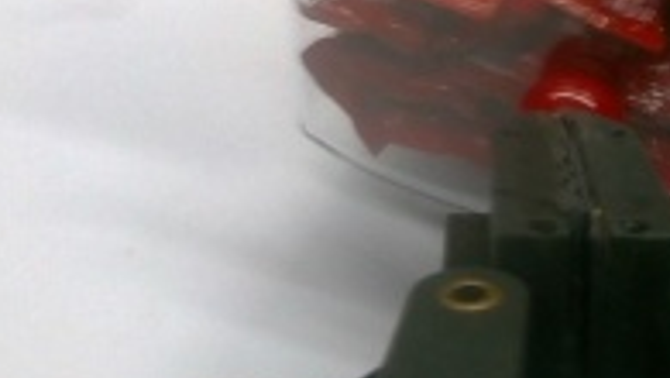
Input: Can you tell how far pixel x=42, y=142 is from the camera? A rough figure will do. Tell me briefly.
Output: The camera depth at pixel x=42, y=142 is 0.21 m.
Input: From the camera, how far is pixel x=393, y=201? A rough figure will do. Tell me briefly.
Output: The depth of pixel x=393, y=201 is 0.18 m.
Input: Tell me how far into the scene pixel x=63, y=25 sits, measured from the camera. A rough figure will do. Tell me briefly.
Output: The camera sees pixel x=63, y=25 at a depth of 0.25 m.
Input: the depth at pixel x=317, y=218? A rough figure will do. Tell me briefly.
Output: From the lens, pixel x=317, y=218 is about 0.18 m away.
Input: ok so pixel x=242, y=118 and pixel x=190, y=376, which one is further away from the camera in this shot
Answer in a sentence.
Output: Between pixel x=242, y=118 and pixel x=190, y=376, the object deeper in the scene is pixel x=242, y=118.
